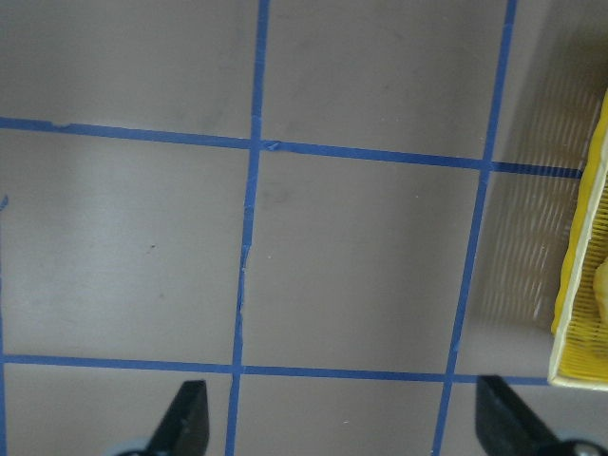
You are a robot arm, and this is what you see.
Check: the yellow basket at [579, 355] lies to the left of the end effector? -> no
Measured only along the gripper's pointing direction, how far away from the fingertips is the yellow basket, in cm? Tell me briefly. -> Around 29.2 cm to go.
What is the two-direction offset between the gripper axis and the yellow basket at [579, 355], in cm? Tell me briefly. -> Go 27.6 cm to the right and 10.4 cm down.
